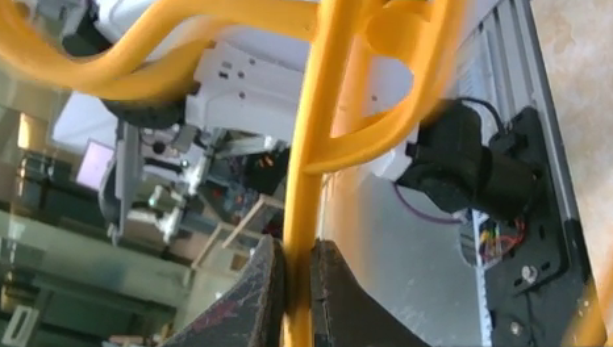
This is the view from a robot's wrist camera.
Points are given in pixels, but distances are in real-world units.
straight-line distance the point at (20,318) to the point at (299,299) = 512 cm
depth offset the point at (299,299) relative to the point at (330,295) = 2 cm
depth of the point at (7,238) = 450 cm
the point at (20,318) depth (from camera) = 457 cm
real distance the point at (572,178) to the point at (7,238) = 479 cm
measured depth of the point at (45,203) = 445 cm
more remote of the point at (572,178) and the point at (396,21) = the point at (572,178)
